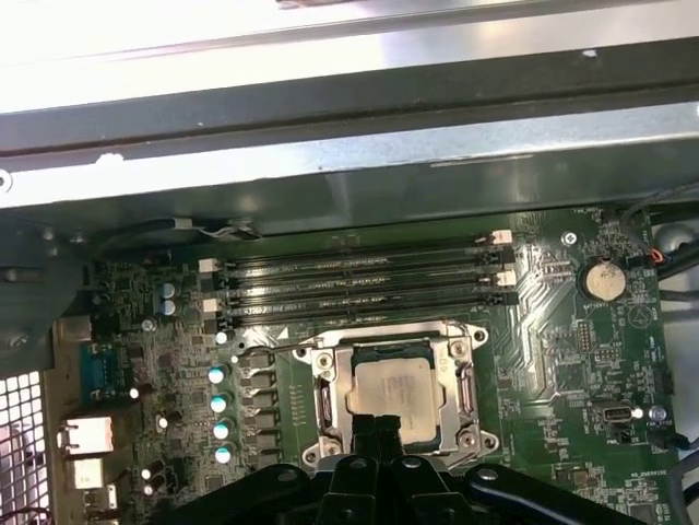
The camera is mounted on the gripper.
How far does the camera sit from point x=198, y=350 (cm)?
23cm

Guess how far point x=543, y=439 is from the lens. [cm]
22cm

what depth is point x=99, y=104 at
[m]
0.08m

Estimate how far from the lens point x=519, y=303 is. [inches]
9in

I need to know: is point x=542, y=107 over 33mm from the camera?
Yes

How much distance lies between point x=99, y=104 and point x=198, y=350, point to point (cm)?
17cm

